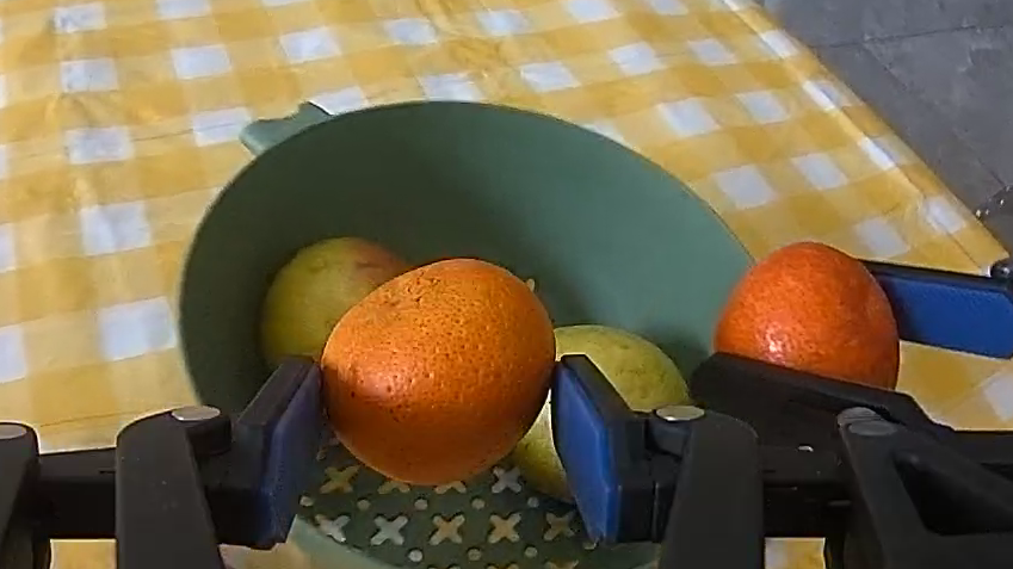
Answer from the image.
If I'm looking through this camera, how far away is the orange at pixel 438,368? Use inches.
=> 5.5 inches
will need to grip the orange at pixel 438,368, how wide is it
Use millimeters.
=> 41 millimeters
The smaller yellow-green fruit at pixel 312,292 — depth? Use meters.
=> 0.301 meters
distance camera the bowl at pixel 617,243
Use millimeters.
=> 352 millimeters
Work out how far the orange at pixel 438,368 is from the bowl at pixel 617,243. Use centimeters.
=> 22.4 centimeters
